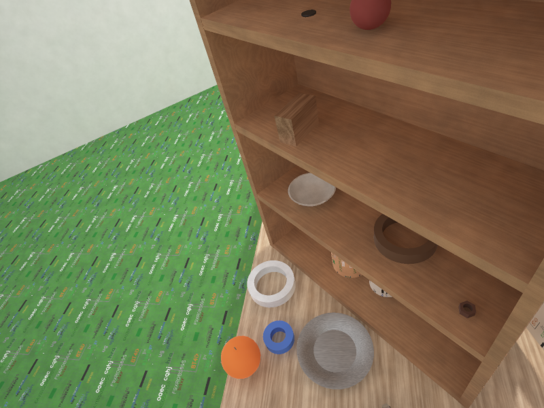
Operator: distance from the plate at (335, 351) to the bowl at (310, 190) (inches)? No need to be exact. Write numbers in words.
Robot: thirteen inches
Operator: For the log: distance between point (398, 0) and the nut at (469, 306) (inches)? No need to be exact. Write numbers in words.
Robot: sixteen inches
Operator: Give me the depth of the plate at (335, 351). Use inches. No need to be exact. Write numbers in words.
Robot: twenty-seven inches
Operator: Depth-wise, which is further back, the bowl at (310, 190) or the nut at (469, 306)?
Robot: the bowl
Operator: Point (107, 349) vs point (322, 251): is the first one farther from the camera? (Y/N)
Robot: Y
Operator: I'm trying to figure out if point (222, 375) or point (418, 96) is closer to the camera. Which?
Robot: point (418, 96)
